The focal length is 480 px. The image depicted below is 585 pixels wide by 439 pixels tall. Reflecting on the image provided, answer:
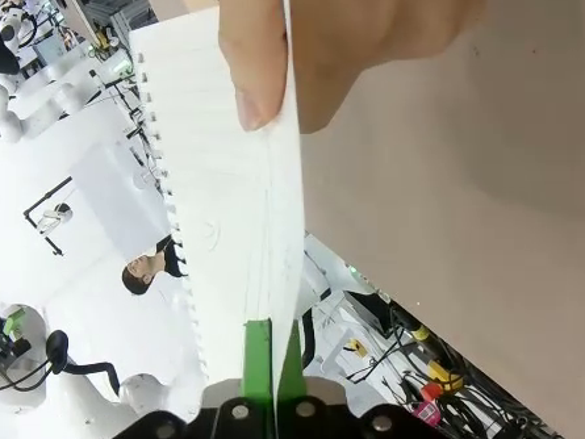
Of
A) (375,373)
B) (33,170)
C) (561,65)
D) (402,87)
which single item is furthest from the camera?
(33,170)

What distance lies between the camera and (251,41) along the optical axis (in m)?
0.13

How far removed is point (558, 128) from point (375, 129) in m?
0.17

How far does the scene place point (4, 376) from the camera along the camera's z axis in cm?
52.2

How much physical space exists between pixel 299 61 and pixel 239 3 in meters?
0.02

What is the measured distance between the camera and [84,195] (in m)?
2.42

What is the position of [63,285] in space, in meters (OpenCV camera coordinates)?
(-1.286, 0.360, 2.460)

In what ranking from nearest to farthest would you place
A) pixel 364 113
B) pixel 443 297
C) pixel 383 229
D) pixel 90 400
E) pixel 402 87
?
pixel 402 87 → pixel 364 113 → pixel 443 297 → pixel 383 229 → pixel 90 400

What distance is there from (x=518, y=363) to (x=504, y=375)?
52mm

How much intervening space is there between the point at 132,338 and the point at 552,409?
2560 mm

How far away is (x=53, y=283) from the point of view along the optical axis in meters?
2.43

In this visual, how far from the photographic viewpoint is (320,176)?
0.54 metres

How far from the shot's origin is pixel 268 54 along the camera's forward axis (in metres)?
0.13

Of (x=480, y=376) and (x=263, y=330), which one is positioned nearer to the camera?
(x=263, y=330)

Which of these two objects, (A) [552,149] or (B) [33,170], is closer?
(A) [552,149]

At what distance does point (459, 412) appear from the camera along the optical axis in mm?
941

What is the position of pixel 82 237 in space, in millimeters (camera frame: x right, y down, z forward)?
(-1149, 89, 2443)

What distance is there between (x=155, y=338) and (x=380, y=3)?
273.9 cm

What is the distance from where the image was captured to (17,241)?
91.62 inches

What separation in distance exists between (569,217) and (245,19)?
0.20m

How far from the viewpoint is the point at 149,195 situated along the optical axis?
8.198 feet

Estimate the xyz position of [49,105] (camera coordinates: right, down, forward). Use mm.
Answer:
(-1086, -512, 1909)

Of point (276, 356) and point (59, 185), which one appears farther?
point (59, 185)
